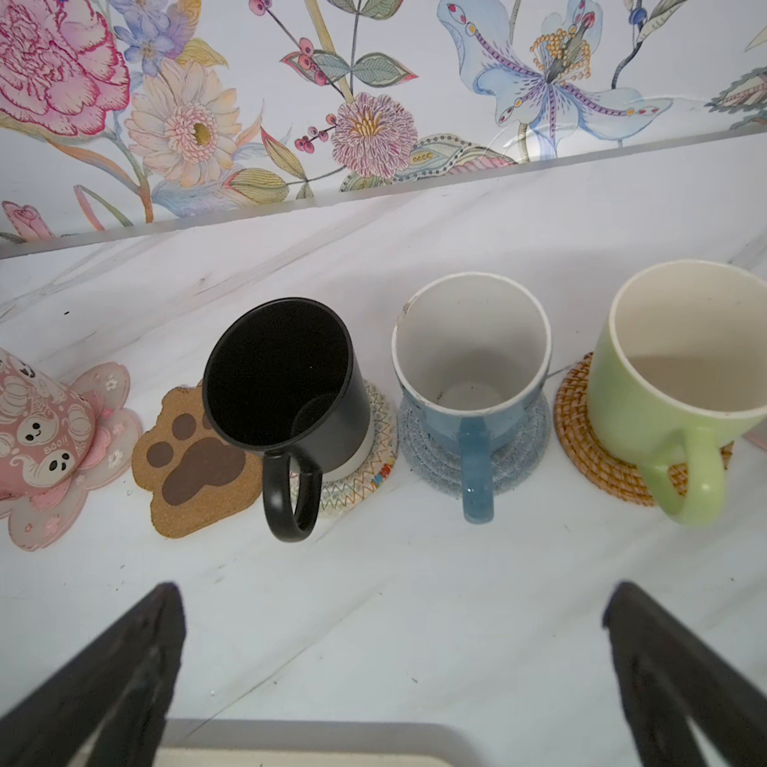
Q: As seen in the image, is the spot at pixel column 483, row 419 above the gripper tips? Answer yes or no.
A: Yes
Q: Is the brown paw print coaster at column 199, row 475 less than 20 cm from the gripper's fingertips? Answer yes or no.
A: No
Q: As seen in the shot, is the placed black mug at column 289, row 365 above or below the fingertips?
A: Above
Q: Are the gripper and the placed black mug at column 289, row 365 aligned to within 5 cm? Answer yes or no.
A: No
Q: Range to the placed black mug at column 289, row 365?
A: 29.6 cm
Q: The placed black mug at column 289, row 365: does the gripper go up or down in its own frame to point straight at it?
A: Down
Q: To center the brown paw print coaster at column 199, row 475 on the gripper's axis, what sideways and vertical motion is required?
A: 14.4 cm to the left; 13.5 cm down
